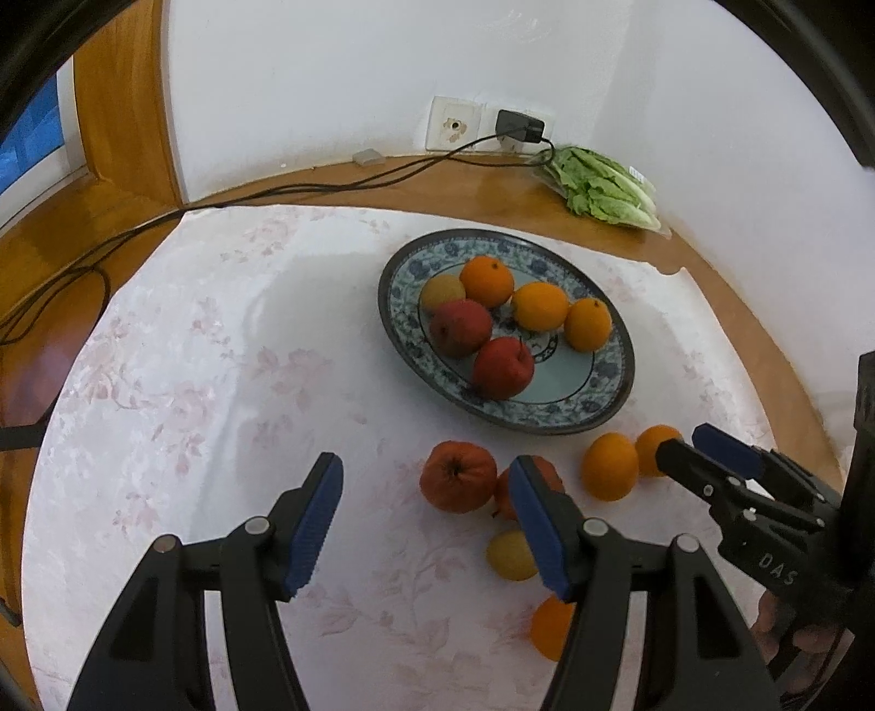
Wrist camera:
> Do you know how wide the red fruit at (460, 327) is, in millimeters? Number only.
33
> Tell me how far into the scene the red fruit at (460, 327) sits, measured from the camera. (Unit: millimeters) Number only.
167
> The blue-patterned plate is how far from the camera, in millimeters? Number only.
187
> Find the distance between the yellow fruit at (539, 302) and the camera. (Unit: millimeters) Number only.
190
